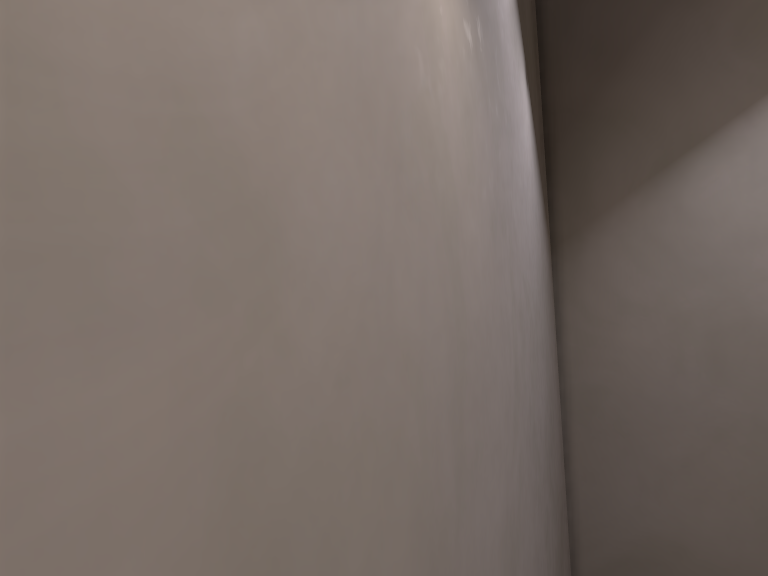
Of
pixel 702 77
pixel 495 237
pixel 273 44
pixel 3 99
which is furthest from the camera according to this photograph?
pixel 702 77

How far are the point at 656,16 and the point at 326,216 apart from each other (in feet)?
5.995

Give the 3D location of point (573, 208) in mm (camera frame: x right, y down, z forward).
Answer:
(593, -249, 1956)

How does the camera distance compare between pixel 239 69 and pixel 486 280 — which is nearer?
pixel 239 69

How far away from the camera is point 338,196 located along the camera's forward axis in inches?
14.94

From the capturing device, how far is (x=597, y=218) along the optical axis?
1.937 meters

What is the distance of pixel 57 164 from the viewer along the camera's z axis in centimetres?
18.2

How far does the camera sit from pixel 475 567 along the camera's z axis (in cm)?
69.3

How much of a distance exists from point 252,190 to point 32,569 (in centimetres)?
17.1

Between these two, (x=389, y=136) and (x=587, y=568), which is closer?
(x=389, y=136)

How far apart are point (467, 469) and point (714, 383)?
152.0 centimetres

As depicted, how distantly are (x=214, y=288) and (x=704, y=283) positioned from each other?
1.911 metres

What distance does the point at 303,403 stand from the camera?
1.056 ft

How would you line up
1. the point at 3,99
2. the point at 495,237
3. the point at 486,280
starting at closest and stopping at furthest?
the point at 3,99 → the point at 486,280 → the point at 495,237

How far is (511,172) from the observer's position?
1164 mm

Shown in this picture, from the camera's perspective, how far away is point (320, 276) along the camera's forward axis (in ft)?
1.146

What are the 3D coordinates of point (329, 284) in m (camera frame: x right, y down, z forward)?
(-0.031, -0.002, 0.360)

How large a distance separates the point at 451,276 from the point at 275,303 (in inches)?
14.80

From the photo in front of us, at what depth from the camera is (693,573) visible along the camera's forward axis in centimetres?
198.8

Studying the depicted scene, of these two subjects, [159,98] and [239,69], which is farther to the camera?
[239,69]

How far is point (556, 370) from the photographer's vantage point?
1.964 m

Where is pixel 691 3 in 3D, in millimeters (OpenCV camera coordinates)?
(876, -810, 1780)

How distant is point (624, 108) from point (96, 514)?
196.2 cm
